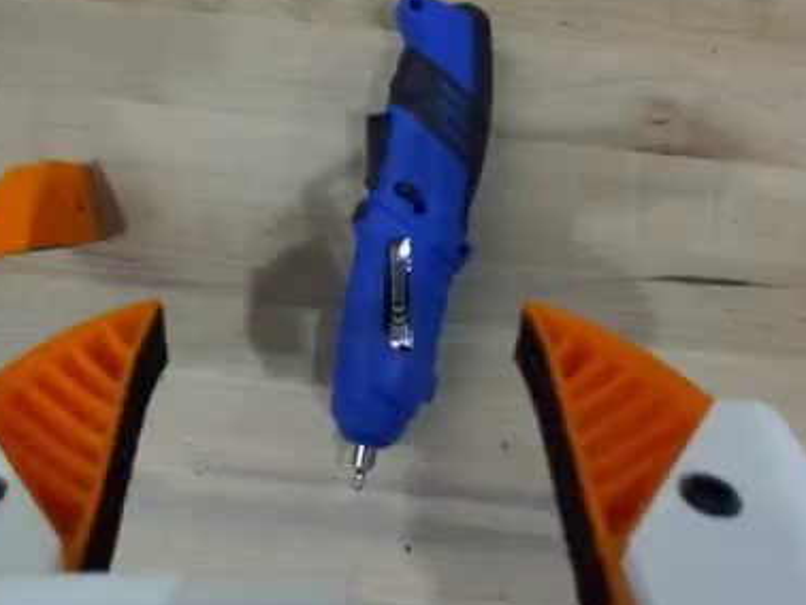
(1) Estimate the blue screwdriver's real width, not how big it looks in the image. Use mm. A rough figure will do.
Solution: 54 millimetres.
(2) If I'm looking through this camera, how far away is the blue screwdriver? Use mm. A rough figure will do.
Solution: 347 millimetres.
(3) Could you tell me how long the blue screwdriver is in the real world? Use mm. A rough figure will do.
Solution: 221 millimetres.
